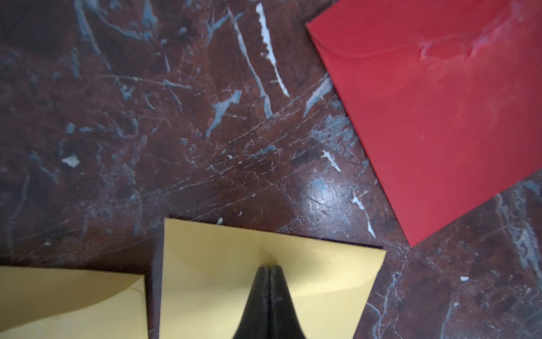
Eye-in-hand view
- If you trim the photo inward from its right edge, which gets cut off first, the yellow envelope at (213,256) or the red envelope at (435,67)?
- the red envelope
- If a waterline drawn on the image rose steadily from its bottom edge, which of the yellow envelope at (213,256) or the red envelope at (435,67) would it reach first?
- the yellow envelope
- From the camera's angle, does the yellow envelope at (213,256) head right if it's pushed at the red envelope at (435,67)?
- yes
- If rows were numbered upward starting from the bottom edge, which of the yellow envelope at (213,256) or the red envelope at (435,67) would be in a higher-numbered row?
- the red envelope
